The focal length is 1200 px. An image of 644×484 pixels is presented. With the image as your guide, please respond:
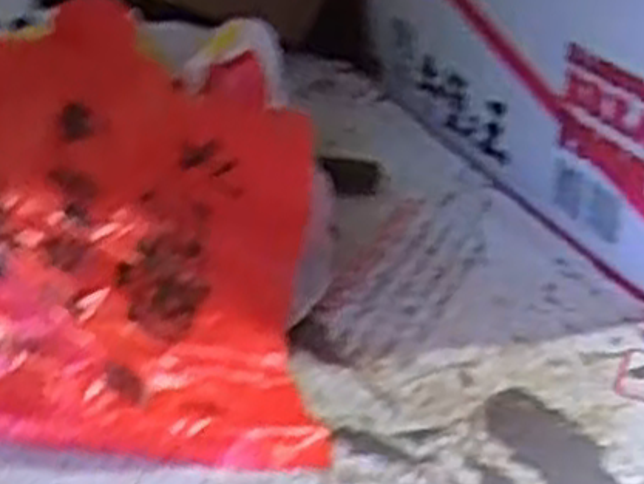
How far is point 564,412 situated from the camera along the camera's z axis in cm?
73.3

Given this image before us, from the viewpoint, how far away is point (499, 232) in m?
0.846

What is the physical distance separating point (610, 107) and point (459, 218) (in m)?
0.135

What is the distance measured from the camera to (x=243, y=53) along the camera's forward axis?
31.57 inches

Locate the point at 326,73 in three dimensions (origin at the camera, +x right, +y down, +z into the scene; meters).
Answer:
(0.003, -0.130, 0.934)

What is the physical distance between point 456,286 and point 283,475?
0.199 meters

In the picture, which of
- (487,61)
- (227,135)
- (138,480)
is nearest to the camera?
(138,480)

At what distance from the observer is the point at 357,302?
814 millimetres

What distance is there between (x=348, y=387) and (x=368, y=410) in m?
0.021

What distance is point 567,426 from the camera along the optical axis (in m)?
0.724

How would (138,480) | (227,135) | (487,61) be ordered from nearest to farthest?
(138,480) < (227,135) < (487,61)

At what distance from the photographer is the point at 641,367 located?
2.500 ft

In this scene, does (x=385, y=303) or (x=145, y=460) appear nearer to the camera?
(x=145, y=460)

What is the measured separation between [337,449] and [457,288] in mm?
159

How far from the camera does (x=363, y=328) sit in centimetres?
79.6

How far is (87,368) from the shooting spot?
68.7cm

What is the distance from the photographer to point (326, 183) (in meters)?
0.852

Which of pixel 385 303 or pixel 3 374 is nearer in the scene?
pixel 3 374

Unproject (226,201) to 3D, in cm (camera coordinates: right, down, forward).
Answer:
(-6.1, -2.5, 75.7)

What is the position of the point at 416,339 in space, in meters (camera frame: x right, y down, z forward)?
(0.061, 0.063, 0.779)

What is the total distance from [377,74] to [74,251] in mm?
351

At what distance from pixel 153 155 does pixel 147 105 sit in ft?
0.146

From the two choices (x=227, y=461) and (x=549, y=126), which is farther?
(x=549, y=126)
